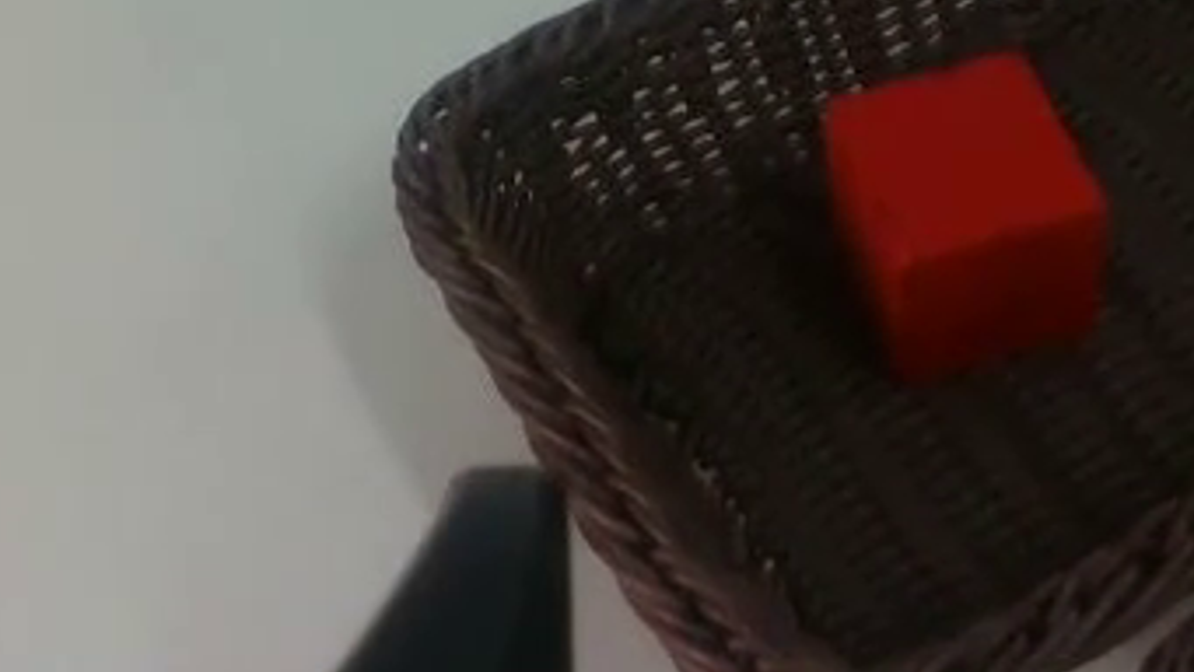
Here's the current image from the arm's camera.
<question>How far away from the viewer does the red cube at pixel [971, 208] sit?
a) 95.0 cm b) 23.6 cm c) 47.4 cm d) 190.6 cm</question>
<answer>c) 47.4 cm</answer>
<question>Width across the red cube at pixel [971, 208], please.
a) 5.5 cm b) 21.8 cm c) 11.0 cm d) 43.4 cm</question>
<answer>a) 5.5 cm</answer>
